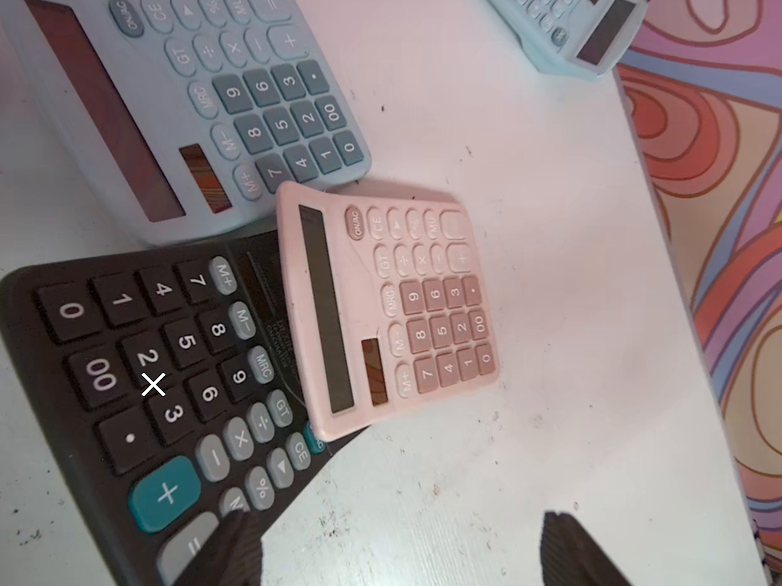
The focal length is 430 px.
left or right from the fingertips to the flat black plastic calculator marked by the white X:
left
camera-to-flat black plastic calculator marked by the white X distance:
155mm
